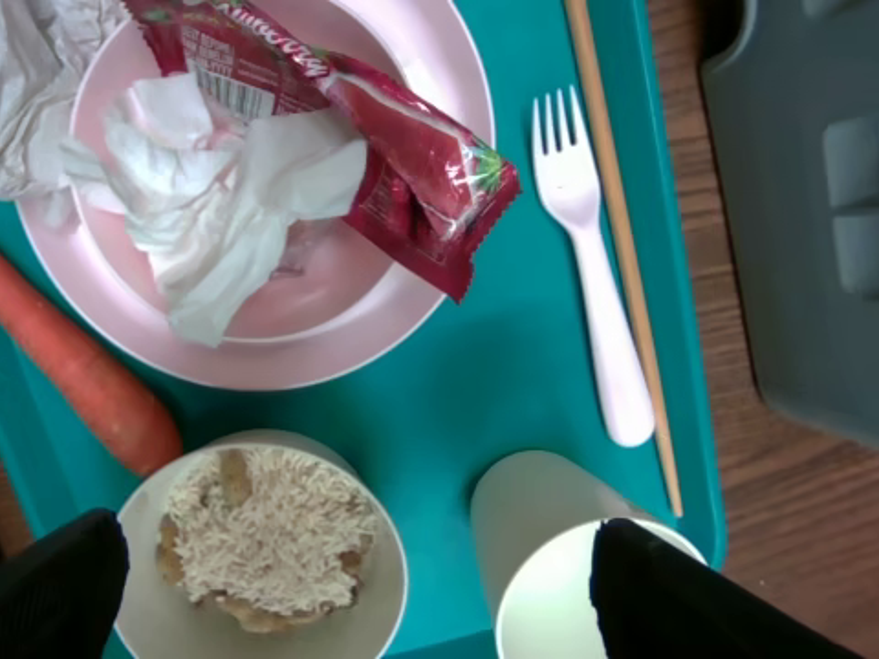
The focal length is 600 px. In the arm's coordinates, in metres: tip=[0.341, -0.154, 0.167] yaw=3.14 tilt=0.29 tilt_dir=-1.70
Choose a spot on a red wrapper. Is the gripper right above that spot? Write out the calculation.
Red wrapper: at (438, 191)
Going straight down, the gripper lands at: (344, 351)
Offset right in the picture ≈ 0.027 m
Offset up in the picture ≈ 0.061 m
Picture right, in the arm's axes = (cos(yaw), sin(yaw)) = (cos(3.14), sin(3.14)) = (-1.000, 0.002)
Picture up, in the arm's axes = (-sin(yaw), cos(yaw)) = (-0.002, -1.000)
Move = offset right × picture right + offset up × picture up = 0.027 × (-1.000, 0.002) + 0.061 × (-0.002, -1.000) = (-0.027, -0.061) m
Goal = tip + move = (0.341, -0.154) + (-0.027, -0.061) = (0.314, -0.215) m
Length of the move = √((-0.027)² + (-0.061)²) = 0.067 m
Lined up (within 0.02 m)? 0.067 ≥ 0.02, so no
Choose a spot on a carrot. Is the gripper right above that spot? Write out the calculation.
Carrot: at (116, 405)
Going straight down, the gripper lands at: (344, 351)
Offset right in the picture ≈ -0.092 m
Offset up in the picture ≈ -0.022 m
Picture right, in the arm's axes = (cos(yaw), sin(yaw)) = (cos(3.14), sin(3.14)) = (-1.000, 0.002)
Picture up, in the arm's axes = (-sin(yaw), cos(yaw)) = (-0.002, -1.000)
Move = offset right × picture right + offset up × picture up = -0.092 × (-1.000, 0.002) + (-0.022) × (-0.002, -1.000) = (0.092, 0.022) m
Goal = tip + move = (0.341, -0.154) + (0.092, 0.022) = (0.433, -0.132) m
Length of the move = √(0.092² + 0.022²) = 0.095 m
Lined up (within 0.02 m)? 0.095 ≥ 0.02, so no
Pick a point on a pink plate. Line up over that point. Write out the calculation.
Pink plate: at (328, 319)
Going straight down, the gripper lands at: (344, 351)
Offset right in the picture ≈ -0.006 m
Offset up in the picture ≈ 0.018 m
Picture right, in the arm's axes = (cos(yaw), sin(yaw)) = (cos(3.14), sin(3.14)) = (-1.000, 0.002)
Picture up, in the arm's axes = (-sin(yaw), cos(yaw)) = (-0.002, -1.000)
Move = offset right × picture right + offset up × picture up = -0.006 × (-1.000, 0.002) + 0.018 × (-0.002, -1.000) = (0.006, -0.018) m
Goal = tip + move = (0.341, -0.154) + (0.006, -0.018) = (0.347, -0.172) m
Length of the move = √(0.006² + (-0.018)²) = 0.019 m
Already lined up (within 0.02 m)? 0.019 < 0.02, so yes
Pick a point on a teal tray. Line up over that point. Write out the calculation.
Teal tray: at (478, 394)
Going straight down, the gripper lands at: (344, 351)
Offset right in the picture ≈ 0.061 m
Offset up in the picture ≈ -0.024 m
Picture right, in the arm's axes = (cos(yaw), sin(yaw)) = (cos(3.14), sin(3.14)) = (-1.000, 0.002)
Picture up, in the arm's axes = (-sin(yaw), cos(yaw)) = (-0.002, -1.000)
Move = offset right × picture right + offset up × picture up = 0.061 × (-1.000, 0.002) + (-0.024) × (-0.002, -1.000) = (-0.061, 0.024) m
Goal = tip + move = (0.341, -0.154) + (-0.061, 0.024) = (0.280, -0.130) m
Length of the move = √((-0.061)² + 0.024²) = 0.066 m
Already lined up (within 0.02 m)? 0.066 ≥ 0.02, so no
